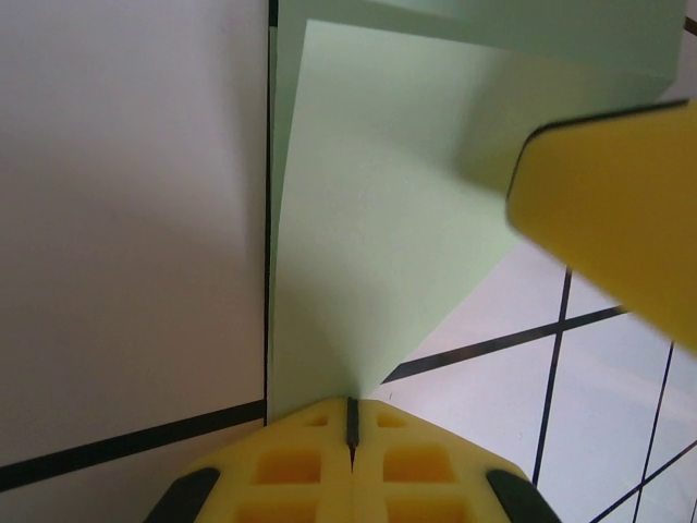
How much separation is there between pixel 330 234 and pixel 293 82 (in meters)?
0.027

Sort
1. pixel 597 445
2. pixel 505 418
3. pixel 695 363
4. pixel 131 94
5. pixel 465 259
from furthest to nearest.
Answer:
pixel 695 363
pixel 597 445
pixel 505 418
pixel 465 259
pixel 131 94

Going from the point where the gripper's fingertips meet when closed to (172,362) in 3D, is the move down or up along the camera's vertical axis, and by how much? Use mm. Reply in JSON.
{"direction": "up", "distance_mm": 18}

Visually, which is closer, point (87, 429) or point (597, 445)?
point (87, 429)

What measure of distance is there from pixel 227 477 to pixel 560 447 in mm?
140

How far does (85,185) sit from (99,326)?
21mm

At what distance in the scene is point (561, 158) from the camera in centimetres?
6.1

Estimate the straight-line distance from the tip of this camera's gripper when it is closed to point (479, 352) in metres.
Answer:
0.044

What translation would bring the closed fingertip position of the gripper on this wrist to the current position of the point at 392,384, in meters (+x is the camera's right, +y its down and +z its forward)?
(0.009, -0.006, 0.008)

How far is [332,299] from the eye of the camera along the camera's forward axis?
8.4 cm

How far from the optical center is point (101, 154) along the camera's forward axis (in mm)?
60

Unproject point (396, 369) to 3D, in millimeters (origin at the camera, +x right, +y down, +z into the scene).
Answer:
(12, 25, 102)

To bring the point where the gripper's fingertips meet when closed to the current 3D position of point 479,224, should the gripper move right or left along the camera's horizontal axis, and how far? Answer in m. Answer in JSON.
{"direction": "right", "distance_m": 0.031}

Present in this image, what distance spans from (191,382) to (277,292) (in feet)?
0.071

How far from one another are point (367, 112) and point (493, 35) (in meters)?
0.038

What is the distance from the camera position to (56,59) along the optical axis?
55mm

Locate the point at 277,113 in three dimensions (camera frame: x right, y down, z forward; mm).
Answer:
(-11, -25, 70)

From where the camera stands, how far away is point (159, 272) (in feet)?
0.223

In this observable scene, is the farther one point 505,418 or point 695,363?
point 695,363

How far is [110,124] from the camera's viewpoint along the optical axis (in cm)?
6.0

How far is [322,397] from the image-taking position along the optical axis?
3.53 inches

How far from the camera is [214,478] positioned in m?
0.061

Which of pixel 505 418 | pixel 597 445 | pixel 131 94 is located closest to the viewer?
pixel 131 94

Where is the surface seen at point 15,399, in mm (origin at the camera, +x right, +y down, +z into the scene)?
(-47, 19, 61)

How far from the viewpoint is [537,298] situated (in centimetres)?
12.8

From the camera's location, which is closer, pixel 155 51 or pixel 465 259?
pixel 155 51
